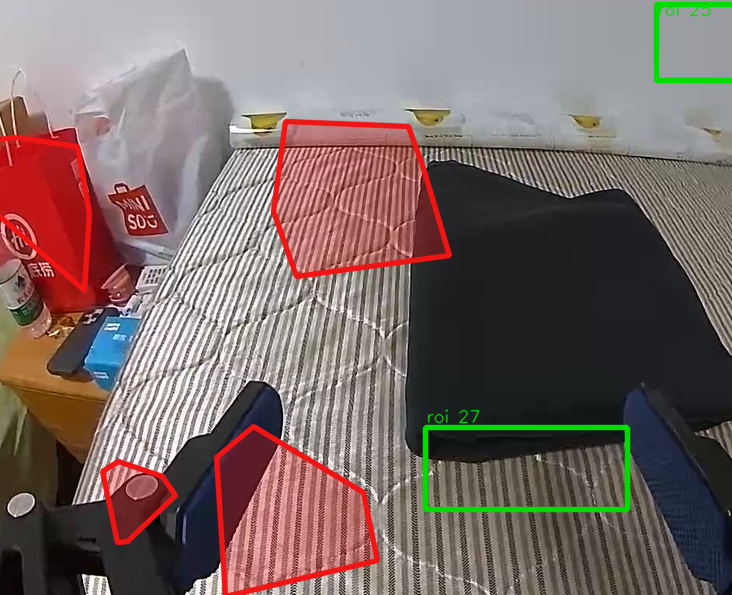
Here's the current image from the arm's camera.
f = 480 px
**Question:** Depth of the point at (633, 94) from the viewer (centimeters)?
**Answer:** 61.2 cm

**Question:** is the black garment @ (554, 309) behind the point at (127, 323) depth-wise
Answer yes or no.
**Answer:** no

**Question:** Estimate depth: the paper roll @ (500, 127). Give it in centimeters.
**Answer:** 63.0 cm

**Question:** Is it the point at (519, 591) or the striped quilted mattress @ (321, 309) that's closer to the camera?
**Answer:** the point at (519, 591)

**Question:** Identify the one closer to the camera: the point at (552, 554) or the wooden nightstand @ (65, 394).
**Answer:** the point at (552, 554)

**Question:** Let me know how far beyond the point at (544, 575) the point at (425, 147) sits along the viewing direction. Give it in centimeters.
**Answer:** 39.9 cm

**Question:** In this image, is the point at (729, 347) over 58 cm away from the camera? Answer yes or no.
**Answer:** no

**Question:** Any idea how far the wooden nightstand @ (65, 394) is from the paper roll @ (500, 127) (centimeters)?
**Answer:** 73.8 cm

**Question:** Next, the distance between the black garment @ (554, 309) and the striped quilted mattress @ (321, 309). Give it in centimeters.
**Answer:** 21.1 cm

